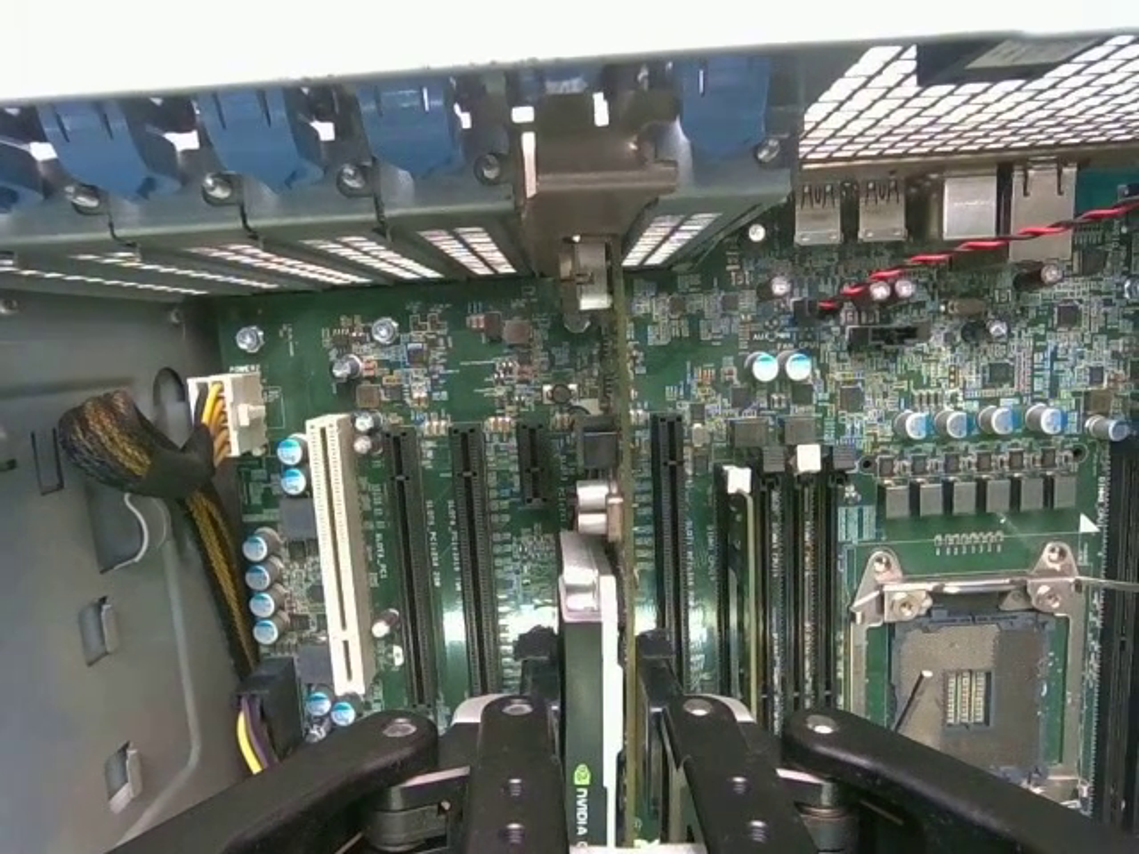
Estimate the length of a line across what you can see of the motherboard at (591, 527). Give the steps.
Physical size ~ 26.9 cm
Opposite edges: (250, 537), (1106, 514)
Size in the image = sqrt((1106 - 250)**2 + (537 - 514)**2) = 856 px
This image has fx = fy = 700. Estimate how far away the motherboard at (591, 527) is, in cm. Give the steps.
Distance = focal length * physical size / size in the image = 700 * 26.9 / 856 = 22.0 cm
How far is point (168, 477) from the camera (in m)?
0.158
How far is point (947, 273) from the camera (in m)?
0.209
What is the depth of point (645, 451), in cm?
21.5
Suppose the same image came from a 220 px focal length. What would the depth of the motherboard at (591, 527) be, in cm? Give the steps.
Distance = focal length * physical size / size in the image = 220 * 26.9 / 856 = 6.9 cm
